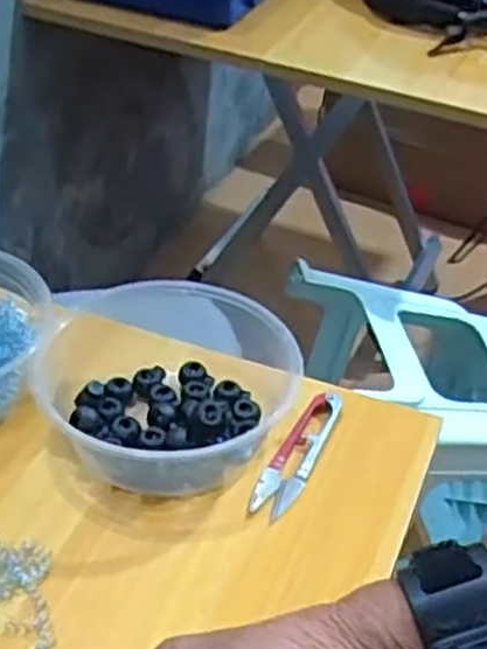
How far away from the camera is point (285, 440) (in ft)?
1.660

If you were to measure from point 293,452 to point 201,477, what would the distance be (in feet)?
0.200

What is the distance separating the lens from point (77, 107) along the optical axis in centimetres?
123.8

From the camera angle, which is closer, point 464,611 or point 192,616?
point 464,611

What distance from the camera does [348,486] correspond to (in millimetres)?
484

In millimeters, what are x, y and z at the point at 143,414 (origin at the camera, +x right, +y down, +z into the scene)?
(-59, 54, 508)

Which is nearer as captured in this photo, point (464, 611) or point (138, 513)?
point (464, 611)

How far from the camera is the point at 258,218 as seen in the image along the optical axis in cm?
162.7

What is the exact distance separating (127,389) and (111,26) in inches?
24.24

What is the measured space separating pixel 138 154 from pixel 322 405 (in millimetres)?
968

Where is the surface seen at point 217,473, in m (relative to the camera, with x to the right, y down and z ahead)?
(-0.014, 0.083, 0.472)

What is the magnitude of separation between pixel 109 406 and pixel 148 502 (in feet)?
0.241

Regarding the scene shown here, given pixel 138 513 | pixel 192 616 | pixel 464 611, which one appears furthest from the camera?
pixel 138 513

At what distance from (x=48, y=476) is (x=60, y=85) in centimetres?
80.0

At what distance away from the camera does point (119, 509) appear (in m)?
0.457

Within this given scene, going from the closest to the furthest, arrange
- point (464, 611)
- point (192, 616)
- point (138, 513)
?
point (464, 611)
point (192, 616)
point (138, 513)

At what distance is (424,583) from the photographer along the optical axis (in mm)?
304

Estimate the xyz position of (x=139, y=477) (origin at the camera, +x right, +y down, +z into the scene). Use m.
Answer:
(-0.057, 0.085, 0.466)

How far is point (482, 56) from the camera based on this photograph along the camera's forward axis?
100.7cm

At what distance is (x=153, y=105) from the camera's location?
4.534 feet

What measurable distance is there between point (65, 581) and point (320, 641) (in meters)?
0.169

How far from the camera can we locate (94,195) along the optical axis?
1.361 m
